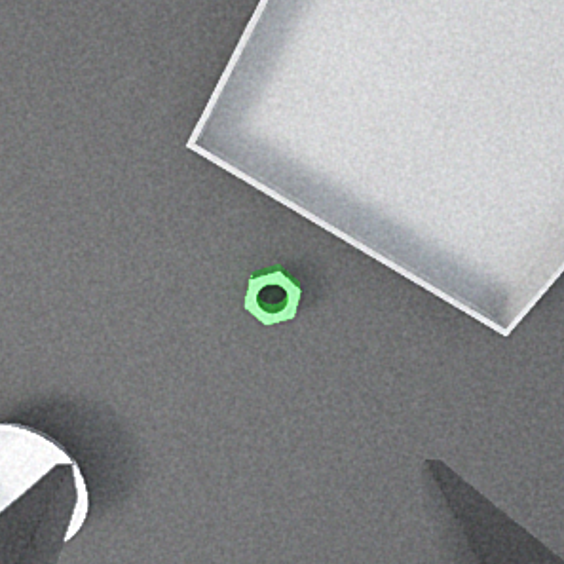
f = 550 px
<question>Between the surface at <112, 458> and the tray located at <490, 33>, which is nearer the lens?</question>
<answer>the tray located at <490, 33></answer>
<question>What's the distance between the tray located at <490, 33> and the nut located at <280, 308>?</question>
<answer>154 millimeters</answer>
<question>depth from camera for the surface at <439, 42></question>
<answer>255 millimeters</answer>
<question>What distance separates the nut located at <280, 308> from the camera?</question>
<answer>287 millimeters</answer>
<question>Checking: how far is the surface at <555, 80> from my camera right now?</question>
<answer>261 millimeters</answer>
